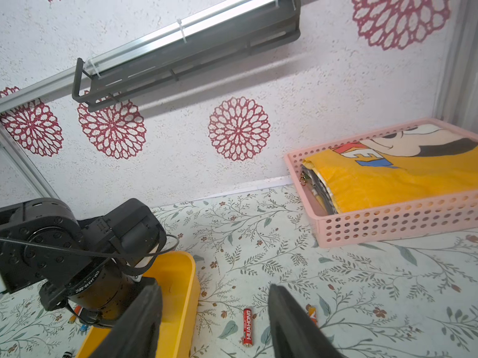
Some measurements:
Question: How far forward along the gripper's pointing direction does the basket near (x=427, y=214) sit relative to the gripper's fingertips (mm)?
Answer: 215 millimeters.

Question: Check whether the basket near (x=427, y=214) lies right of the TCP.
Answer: Yes.

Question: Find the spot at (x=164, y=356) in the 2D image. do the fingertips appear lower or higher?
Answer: Higher.

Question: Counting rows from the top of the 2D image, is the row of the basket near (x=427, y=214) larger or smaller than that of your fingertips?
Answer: Smaller.

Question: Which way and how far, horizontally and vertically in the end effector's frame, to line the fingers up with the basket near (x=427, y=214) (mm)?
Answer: 342 millimeters to the right / 106 millimeters down.

